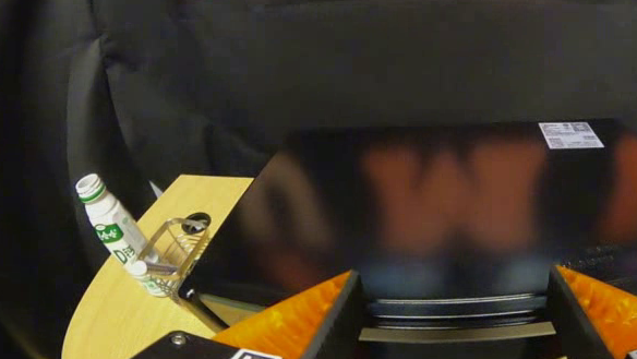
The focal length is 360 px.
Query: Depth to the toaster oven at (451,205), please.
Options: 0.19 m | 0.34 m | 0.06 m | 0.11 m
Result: 0.19 m
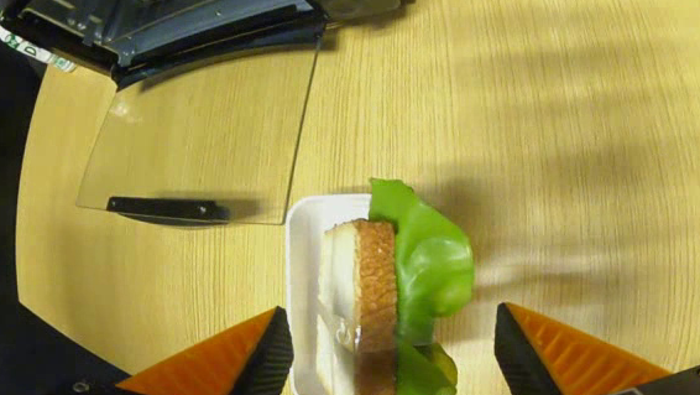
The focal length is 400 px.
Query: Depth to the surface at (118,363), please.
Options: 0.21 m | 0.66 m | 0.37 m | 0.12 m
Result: 0.37 m
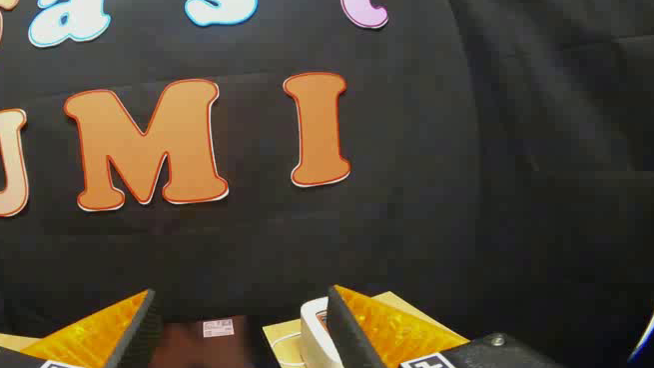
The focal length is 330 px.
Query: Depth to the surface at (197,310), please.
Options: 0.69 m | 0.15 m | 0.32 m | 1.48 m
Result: 0.69 m
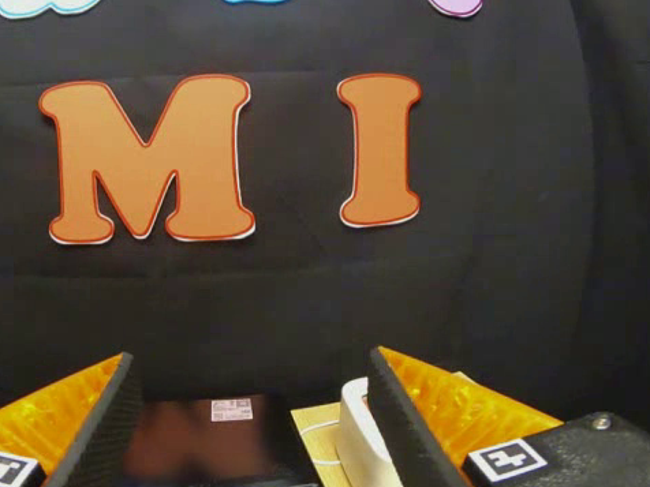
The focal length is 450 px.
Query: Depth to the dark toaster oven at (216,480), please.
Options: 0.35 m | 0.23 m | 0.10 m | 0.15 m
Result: 0.35 m
